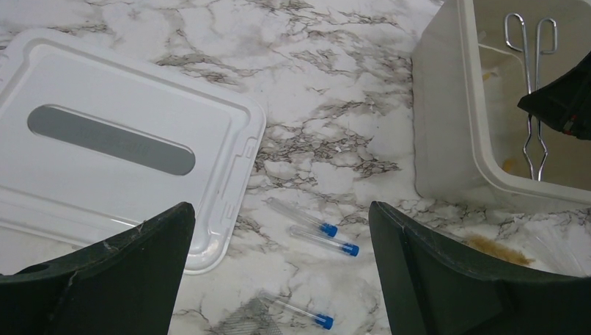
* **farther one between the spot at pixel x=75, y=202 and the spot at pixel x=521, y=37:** spot at pixel x=521, y=37
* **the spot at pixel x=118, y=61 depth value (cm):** 36.7
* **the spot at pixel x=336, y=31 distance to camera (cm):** 47.9
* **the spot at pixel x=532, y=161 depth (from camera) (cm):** 44.4
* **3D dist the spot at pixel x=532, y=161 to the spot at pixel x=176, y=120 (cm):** 48.2
